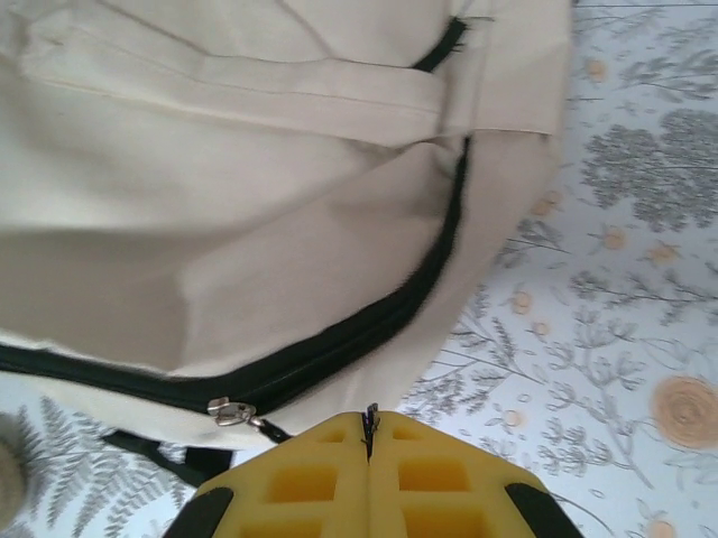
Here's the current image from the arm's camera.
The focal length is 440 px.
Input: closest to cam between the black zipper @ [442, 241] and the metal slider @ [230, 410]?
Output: metal slider
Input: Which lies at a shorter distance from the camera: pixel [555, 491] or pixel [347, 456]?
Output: pixel [347, 456]
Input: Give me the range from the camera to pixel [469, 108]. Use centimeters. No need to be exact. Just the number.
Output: 24
